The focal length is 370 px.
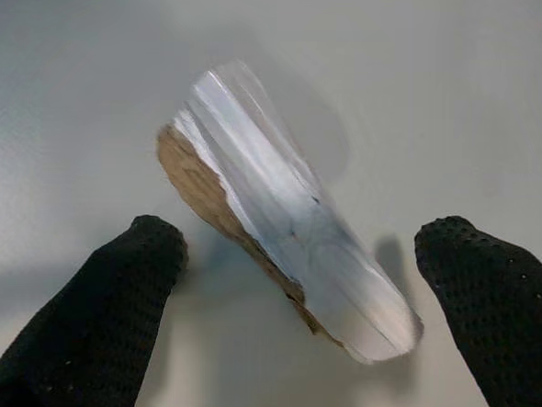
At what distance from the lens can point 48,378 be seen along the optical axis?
0.054 meters

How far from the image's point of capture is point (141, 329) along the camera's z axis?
0.241ft

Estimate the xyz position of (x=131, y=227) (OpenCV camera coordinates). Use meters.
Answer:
(-0.033, 0.006, 0.089)

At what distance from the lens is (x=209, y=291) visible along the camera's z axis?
106 mm

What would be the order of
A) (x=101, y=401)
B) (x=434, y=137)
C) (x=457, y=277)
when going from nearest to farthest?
(x=101, y=401), (x=457, y=277), (x=434, y=137)

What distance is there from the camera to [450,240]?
8.9cm

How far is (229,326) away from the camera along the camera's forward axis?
4.18 inches

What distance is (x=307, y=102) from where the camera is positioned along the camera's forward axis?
0.404 ft

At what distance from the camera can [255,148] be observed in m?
0.093

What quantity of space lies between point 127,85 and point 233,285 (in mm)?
64

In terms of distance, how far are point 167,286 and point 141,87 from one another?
57mm

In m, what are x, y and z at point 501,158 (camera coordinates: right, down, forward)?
(0.092, -0.018, 0.146)

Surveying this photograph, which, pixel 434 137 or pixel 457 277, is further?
pixel 434 137

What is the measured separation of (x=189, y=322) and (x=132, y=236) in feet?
0.109

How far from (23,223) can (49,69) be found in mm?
41

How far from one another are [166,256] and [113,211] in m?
0.025

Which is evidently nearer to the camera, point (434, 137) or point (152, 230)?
point (152, 230)

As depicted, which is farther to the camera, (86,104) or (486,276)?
(86,104)

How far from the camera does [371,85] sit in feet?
0.434

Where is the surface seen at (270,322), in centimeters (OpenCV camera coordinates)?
(0.0, 3.5, 10.9)

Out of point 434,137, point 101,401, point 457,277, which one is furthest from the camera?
point 434,137

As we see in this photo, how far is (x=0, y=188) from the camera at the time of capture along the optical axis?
0.310ft

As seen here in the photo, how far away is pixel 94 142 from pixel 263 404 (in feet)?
0.282
